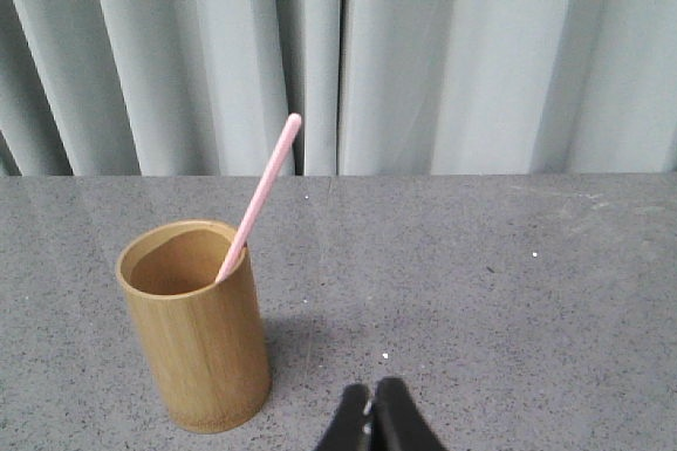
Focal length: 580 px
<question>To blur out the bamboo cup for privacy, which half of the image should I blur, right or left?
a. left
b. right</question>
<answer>a</answer>
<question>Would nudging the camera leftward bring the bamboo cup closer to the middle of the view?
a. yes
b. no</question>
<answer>a</answer>
